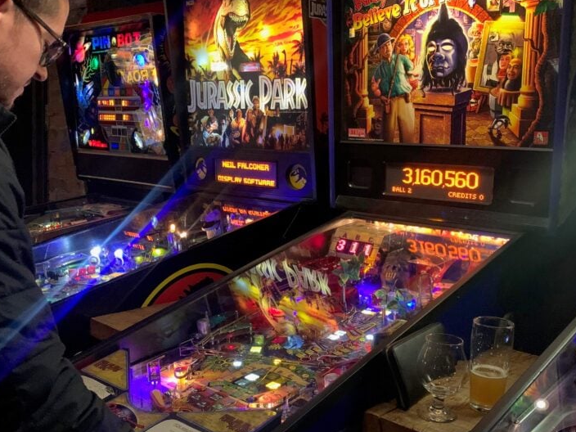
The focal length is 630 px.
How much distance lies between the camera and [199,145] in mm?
3082

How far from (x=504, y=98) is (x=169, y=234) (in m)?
1.72

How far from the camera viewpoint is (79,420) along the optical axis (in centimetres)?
97

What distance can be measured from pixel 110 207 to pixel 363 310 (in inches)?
79.8

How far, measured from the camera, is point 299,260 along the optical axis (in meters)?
2.36

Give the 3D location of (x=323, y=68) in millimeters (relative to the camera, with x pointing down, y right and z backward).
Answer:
(-612, 147, -2645)

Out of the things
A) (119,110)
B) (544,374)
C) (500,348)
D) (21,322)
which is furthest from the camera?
(119,110)

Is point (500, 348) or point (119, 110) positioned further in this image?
point (119, 110)

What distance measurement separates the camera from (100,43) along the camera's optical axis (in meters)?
3.55

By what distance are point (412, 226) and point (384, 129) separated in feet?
1.19

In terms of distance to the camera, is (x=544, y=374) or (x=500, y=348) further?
(x=500, y=348)

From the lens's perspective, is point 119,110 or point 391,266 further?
point 119,110

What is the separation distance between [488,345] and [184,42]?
2012 millimetres

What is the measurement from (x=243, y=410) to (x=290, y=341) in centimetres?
52

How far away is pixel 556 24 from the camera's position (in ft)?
6.04

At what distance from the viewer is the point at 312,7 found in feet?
8.33

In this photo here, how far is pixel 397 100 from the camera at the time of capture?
2.23m

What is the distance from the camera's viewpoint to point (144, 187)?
3.65 m

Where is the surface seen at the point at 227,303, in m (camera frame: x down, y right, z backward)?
(0.30, -0.21, -2.13)

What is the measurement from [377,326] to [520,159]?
0.70m

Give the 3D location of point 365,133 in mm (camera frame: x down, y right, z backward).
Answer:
(-300, 283, -2329)

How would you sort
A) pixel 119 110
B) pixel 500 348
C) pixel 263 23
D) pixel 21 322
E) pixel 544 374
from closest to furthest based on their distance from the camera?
pixel 21 322, pixel 544 374, pixel 500 348, pixel 263 23, pixel 119 110

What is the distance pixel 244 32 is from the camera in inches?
108
